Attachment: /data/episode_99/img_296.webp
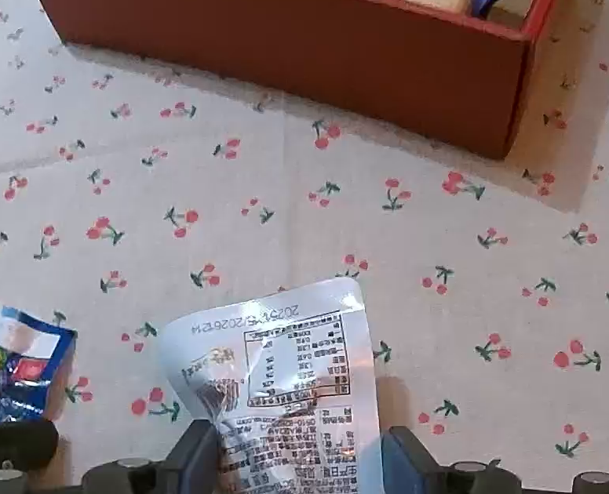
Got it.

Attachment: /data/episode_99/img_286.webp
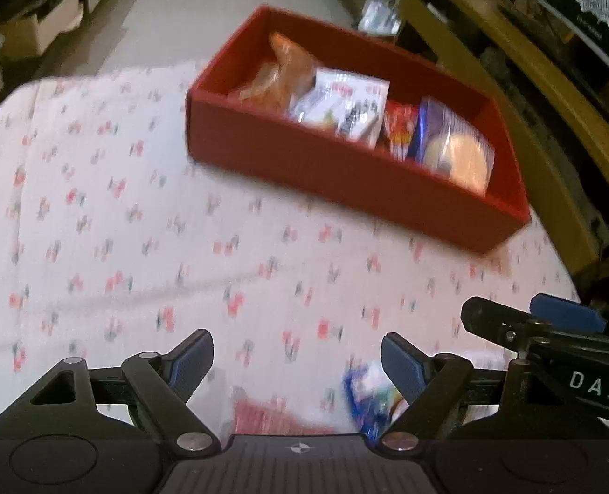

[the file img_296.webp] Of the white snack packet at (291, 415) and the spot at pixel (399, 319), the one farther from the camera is the spot at pixel (399, 319).
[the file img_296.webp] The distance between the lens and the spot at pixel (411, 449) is 11.6 centimetres.
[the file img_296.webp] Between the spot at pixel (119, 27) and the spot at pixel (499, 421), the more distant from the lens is the spot at pixel (119, 27).
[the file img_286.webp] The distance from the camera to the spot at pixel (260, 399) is 19.6 centimetres.
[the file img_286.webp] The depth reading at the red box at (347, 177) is 25.1 centimetres.
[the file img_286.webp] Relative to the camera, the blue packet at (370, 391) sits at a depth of 20.4 centimetres.
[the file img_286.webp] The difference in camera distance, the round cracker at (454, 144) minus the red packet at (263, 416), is 6.8 centimetres.
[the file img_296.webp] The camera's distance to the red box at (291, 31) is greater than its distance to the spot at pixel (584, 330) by 4.4 centimetres.
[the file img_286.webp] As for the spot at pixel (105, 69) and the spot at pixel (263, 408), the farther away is the spot at pixel (105, 69).
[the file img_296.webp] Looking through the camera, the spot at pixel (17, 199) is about 26.4 centimetres away.
